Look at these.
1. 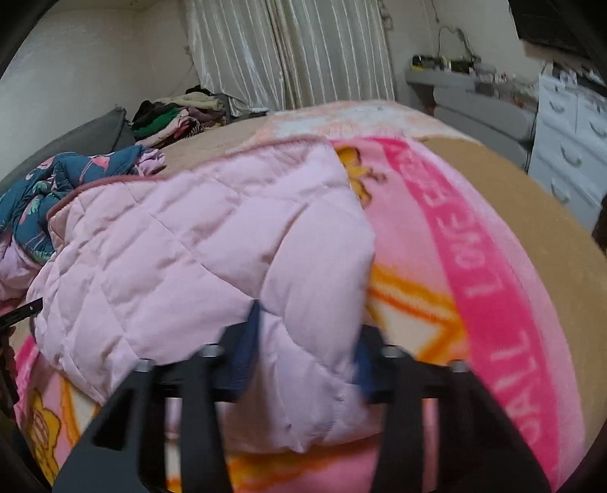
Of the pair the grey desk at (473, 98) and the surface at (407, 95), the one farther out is the surface at (407, 95).
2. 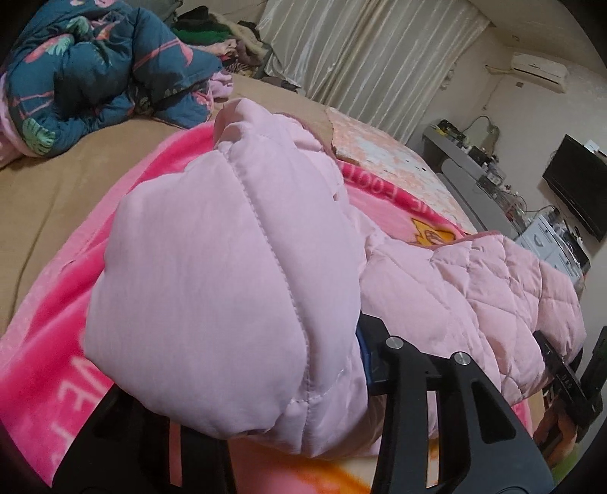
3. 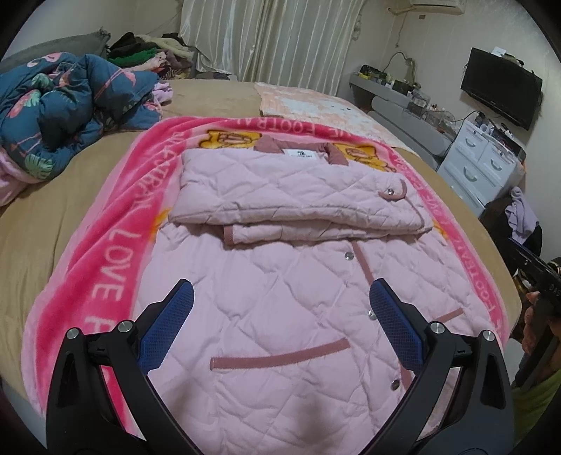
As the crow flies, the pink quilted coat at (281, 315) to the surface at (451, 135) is 1874 mm.
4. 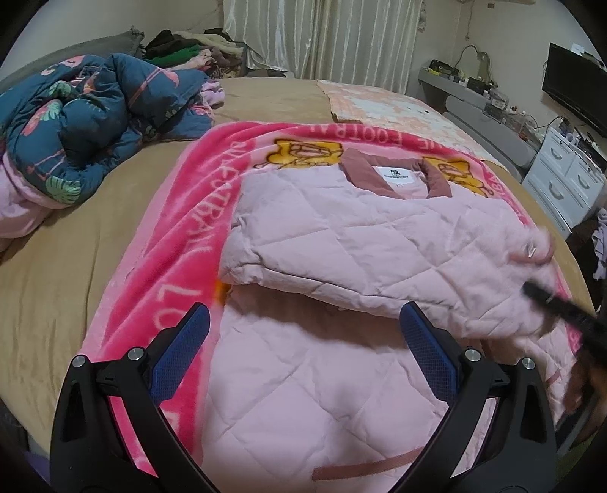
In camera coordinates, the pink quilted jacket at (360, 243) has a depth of 211 mm.
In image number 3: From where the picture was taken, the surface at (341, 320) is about 221 mm away.
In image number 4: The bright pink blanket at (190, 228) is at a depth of 313 mm.
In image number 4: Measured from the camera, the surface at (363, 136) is 564 mm away.
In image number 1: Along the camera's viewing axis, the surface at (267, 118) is 1263 mm out.
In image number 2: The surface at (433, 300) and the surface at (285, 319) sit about 127 mm from each other.
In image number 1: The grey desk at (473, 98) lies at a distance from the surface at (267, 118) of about 1393 mm.
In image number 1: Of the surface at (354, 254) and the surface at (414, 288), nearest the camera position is the surface at (354, 254).
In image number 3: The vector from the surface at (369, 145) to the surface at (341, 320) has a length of 659 mm.
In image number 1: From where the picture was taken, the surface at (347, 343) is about 95 mm away.
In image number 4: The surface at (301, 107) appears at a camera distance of 800 mm.
